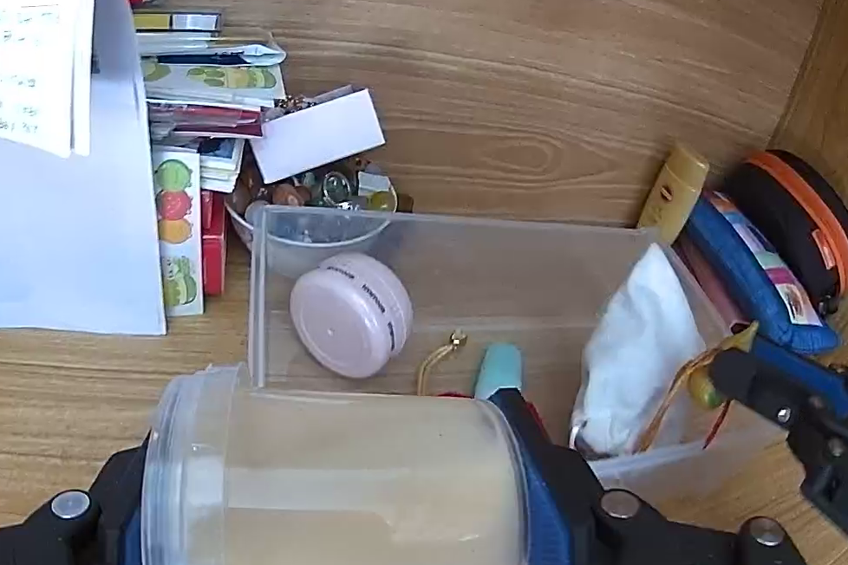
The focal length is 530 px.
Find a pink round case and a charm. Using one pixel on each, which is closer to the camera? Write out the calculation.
Pink round case: at (352, 314), depth ≈ 24.2 cm
Charm: at (706, 386), depth ≈ 16.9 cm
Compare the depths: 16.9 < 24.2
Closer to the camera: charm
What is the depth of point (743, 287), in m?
0.331
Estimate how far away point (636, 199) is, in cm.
43.9
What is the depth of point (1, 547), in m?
0.062
